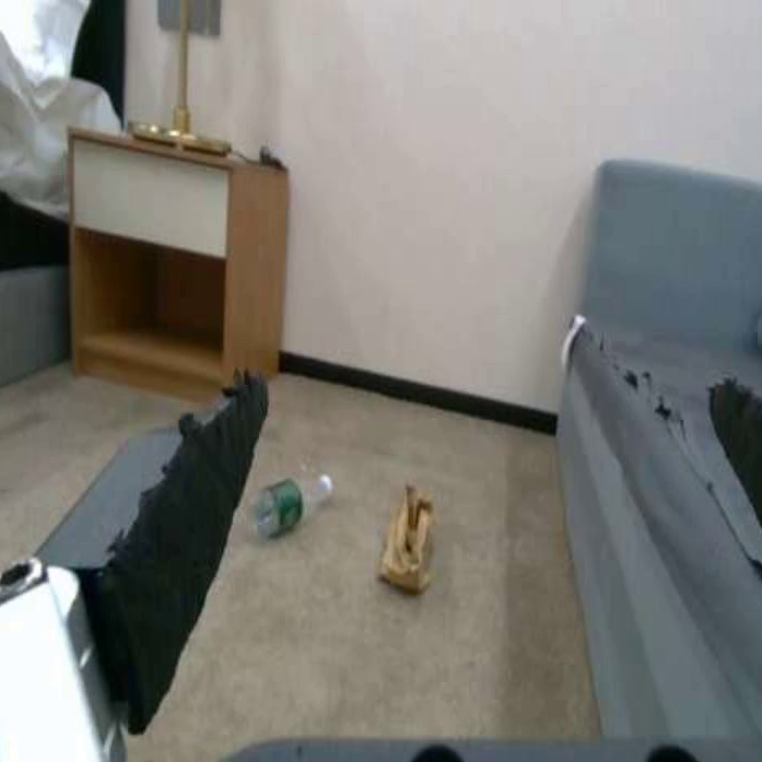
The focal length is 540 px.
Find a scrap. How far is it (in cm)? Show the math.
Position in the image: (406, 539)
Endpoints: (399, 590), (425, 497)
Span in the image = √((425 - 399)² + (590 - 497)²) = 97 px
Real span ≈ 15.4 cm
Distance from the camera = focal length × real span / span in the image = 540 × 15.4 / 97 = 85.7 cm
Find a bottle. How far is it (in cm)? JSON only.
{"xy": [290, 506], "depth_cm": 89.4}
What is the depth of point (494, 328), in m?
1.505
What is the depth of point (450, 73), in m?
1.408
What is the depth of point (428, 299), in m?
1.513
